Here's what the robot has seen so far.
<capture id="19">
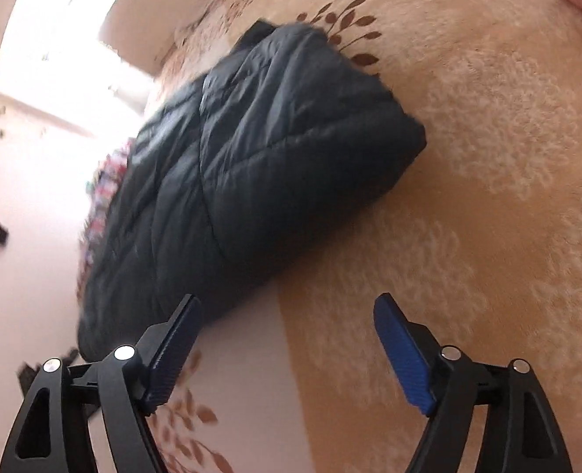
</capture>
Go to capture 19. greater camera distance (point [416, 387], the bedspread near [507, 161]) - The bedspread near [507, 161].
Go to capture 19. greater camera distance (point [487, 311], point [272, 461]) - Point [272, 461].
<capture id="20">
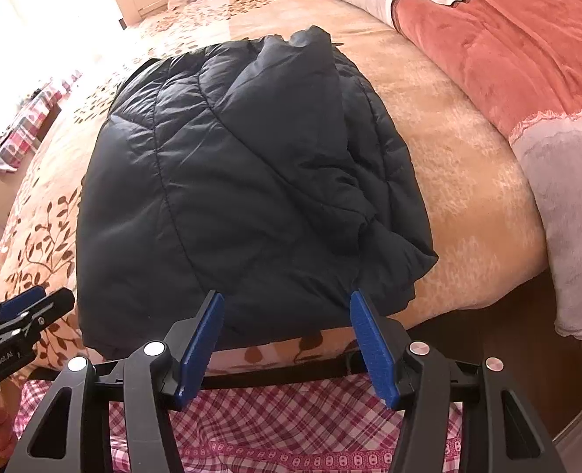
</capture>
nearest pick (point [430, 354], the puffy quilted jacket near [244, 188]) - Point [430, 354].
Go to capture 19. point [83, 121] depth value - 82.7in.
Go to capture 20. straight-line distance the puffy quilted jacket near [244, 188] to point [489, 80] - 13.5in.
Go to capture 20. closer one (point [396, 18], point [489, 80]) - Point [489, 80].
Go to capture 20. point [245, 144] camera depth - 5.6in.
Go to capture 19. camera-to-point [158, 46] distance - 51.2in.
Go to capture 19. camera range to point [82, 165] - 76.9in.
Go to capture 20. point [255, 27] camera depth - 19.3in.
